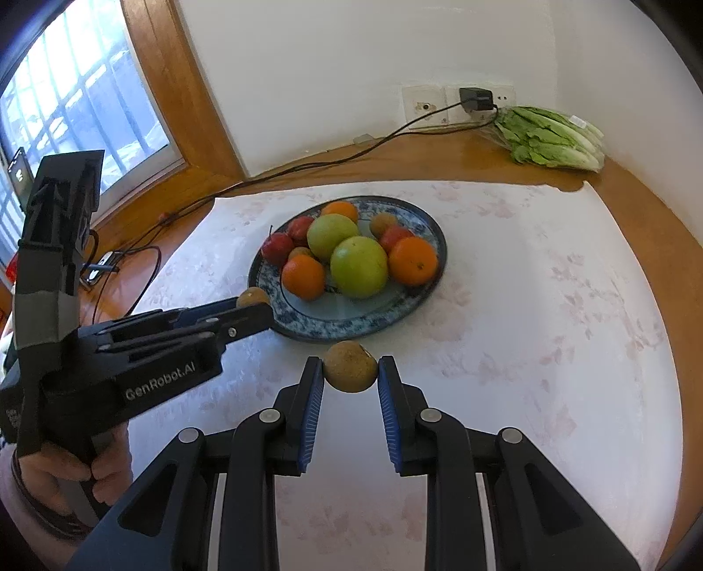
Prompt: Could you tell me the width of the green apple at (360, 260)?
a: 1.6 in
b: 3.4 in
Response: a

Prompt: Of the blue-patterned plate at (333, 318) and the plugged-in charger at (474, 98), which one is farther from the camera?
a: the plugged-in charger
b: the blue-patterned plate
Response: a

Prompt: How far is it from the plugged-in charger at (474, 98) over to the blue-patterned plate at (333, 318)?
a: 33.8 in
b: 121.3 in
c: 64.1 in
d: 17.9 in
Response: d

